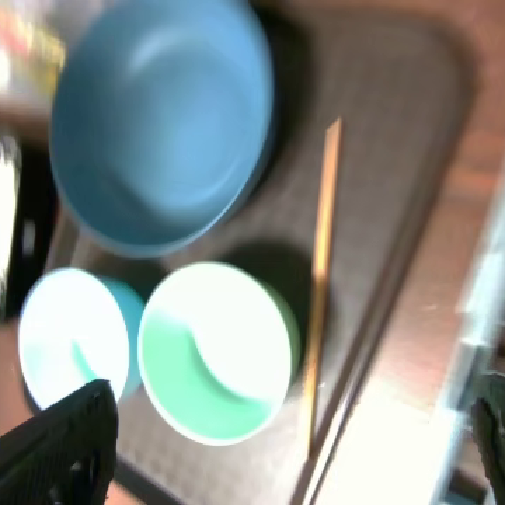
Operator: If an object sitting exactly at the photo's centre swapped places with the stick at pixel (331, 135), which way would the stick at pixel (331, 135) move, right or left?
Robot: Left.
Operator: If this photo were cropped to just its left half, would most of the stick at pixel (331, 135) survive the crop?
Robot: No.
